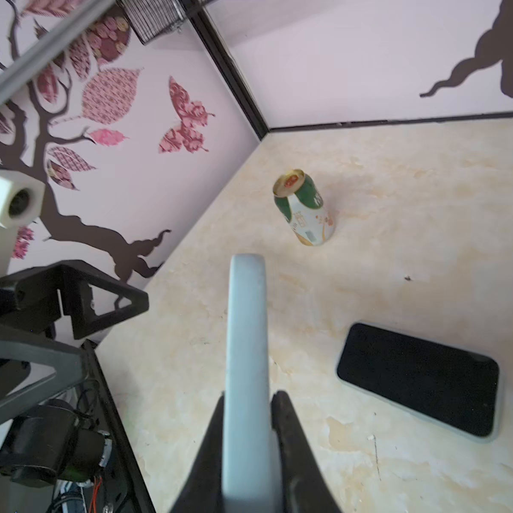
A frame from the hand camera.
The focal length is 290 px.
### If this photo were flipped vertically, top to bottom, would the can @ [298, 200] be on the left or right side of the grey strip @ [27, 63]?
right

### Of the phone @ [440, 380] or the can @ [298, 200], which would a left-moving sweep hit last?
the can

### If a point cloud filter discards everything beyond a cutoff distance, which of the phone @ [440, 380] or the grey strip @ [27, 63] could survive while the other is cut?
the phone

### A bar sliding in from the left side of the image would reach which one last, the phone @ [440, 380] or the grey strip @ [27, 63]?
the phone

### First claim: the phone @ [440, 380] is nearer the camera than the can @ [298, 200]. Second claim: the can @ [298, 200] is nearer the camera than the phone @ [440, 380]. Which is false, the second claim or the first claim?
the second claim

